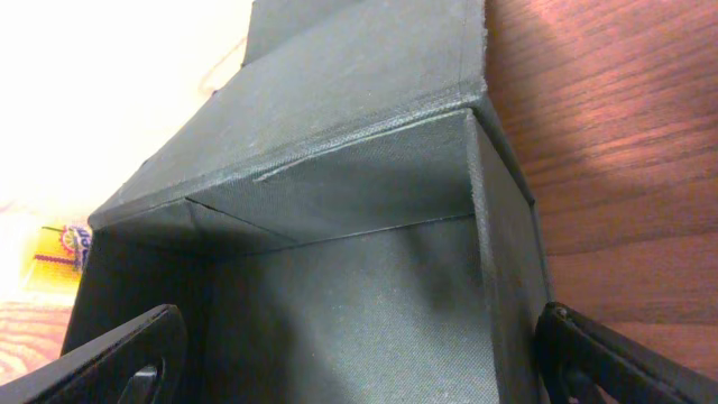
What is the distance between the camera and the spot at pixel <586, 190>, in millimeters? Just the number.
141
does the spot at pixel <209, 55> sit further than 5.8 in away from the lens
yes
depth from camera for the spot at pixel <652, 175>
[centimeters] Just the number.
13
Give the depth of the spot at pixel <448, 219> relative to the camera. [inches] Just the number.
6
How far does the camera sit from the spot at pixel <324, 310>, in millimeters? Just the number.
185
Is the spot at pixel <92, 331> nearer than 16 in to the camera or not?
yes
